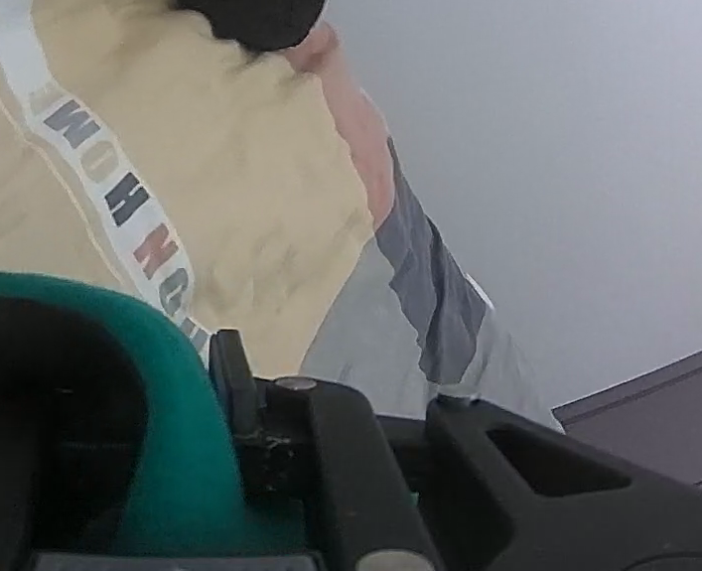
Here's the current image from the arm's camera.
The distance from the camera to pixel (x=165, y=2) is 31.9 centimeters.
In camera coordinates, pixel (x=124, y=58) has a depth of 27.2 centimeters.
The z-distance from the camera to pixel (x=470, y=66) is 148.4 centimeters.
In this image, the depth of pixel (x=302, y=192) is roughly 40.1 centimeters.
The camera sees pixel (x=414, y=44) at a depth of 146.0 centimeters.
